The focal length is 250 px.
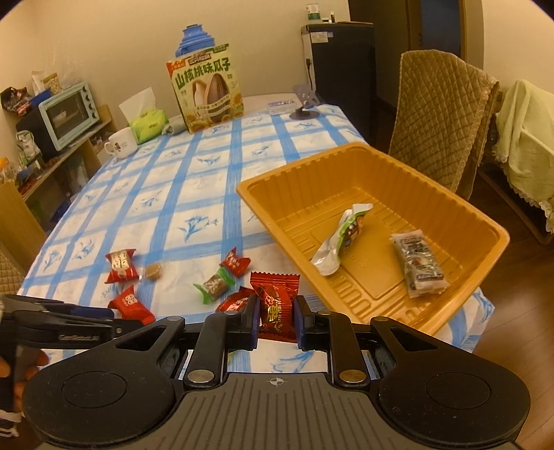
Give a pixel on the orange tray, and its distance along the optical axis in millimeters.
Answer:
(381, 166), 338 millimeters

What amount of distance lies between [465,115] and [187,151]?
0.790 meters

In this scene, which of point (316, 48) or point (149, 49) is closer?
point (316, 48)

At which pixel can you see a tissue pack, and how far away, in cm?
(147, 125), 74.7 cm

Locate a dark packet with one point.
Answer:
(419, 264)

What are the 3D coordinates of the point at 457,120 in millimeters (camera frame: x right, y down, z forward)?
(542, -355, 575)

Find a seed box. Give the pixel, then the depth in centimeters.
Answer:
(205,90), 64.4 centimeters

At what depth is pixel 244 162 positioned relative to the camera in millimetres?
507

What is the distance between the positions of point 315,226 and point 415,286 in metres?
0.154

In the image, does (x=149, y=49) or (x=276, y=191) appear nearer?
(x=276, y=191)

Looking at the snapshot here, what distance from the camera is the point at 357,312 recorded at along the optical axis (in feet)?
0.799

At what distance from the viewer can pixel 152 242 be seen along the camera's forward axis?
37.0 centimetres

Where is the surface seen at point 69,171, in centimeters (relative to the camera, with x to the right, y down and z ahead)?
(-119.6, -39.1, 110.6)

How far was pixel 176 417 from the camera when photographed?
4.1cm

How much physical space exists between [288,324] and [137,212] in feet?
1.391

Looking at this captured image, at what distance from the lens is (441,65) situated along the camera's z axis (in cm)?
55.6

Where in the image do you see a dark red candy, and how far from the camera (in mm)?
(277,301), 135 mm

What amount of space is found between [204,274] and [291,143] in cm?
36.5

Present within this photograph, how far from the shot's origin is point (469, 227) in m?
0.236

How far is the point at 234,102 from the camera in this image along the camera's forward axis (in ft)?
2.331

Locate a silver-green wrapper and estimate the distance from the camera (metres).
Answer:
(342, 238), 0.272 metres

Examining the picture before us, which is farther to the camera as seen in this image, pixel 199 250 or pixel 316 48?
pixel 316 48

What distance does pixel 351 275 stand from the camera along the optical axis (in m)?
0.277
